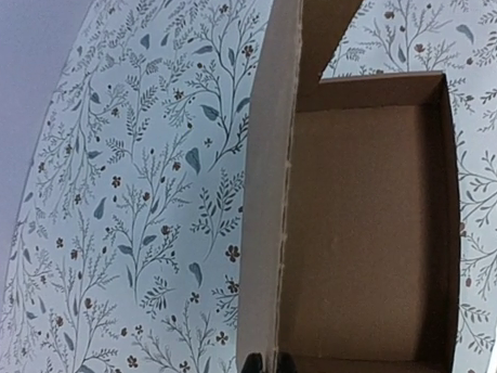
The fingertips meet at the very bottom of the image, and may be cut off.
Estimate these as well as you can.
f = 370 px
1. is the box at (350, 261) left of the jaws
No.
2. How far in front of the tool tip does the box at (350, 261) sit along the approach axis, ignoring sideways offset? Round it. Spell it out.
Twenty-one centimetres.
